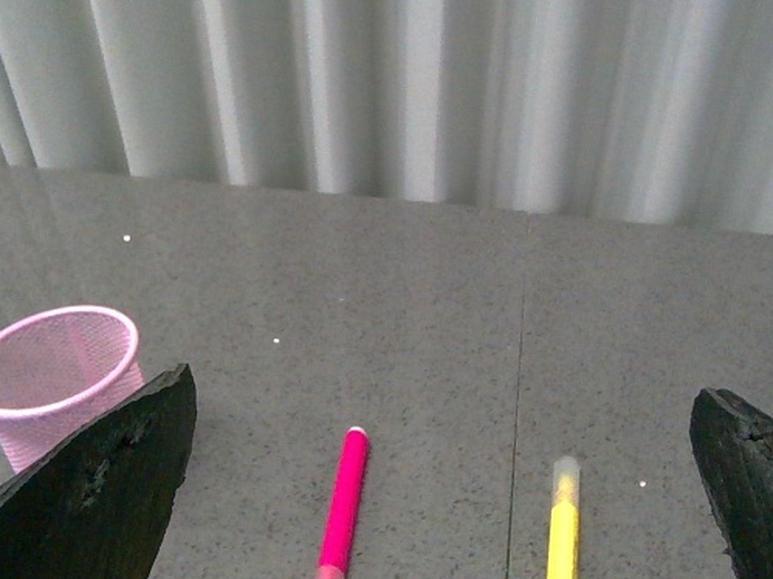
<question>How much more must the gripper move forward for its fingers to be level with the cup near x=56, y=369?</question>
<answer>Looks like 20.9 cm.</answer>
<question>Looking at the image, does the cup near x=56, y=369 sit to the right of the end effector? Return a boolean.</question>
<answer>false</answer>
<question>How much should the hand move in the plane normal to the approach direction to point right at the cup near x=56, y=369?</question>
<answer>You'd move 21.1 cm to the left and 17.0 cm down.</answer>
